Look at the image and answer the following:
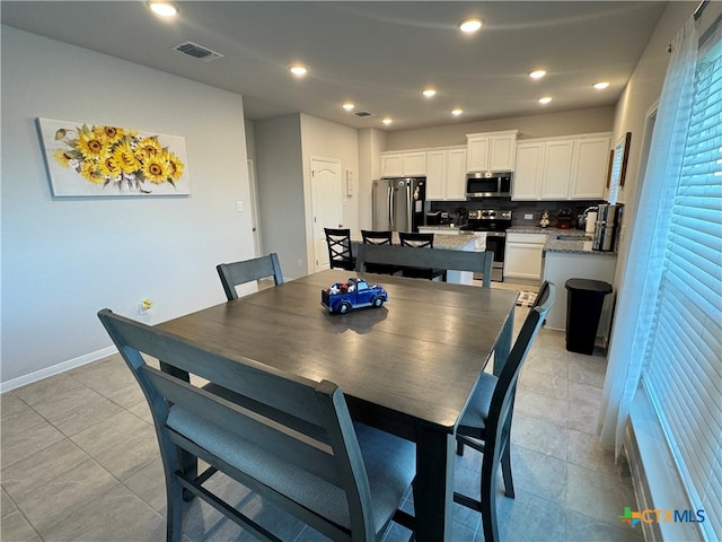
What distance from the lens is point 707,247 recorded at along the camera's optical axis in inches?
49.3

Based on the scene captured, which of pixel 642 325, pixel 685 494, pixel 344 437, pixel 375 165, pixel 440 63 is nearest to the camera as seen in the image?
pixel 344 437

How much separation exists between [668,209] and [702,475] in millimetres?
1031

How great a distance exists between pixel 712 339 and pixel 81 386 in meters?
3.66

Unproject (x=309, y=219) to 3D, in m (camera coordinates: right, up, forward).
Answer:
(-0.80, 0.80, 5.31)

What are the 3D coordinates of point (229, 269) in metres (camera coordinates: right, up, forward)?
(-0.70, 0.01, 1.81)

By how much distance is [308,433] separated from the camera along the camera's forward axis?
974mm

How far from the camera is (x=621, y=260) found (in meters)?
2.74

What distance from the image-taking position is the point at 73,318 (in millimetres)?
2865

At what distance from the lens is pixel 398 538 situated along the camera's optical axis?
1.39 metres

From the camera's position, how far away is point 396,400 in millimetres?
855

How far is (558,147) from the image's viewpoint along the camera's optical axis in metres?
4.96

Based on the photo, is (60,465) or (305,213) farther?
(305,213)

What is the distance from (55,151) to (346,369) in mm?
3087

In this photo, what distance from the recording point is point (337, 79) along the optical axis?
3568 millimetres

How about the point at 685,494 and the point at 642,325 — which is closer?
the point at 685,494

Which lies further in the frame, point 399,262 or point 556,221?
point 556,221

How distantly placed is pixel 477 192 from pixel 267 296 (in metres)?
4.70

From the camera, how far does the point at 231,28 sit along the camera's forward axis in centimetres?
249

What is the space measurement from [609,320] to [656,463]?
1934 millimetres

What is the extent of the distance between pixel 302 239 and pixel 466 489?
426 centimetres

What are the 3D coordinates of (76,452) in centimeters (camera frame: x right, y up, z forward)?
(-161, -102, 192)

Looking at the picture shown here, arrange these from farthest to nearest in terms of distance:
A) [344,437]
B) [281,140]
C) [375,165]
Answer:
[375,165]
[281,140]
[344,437]
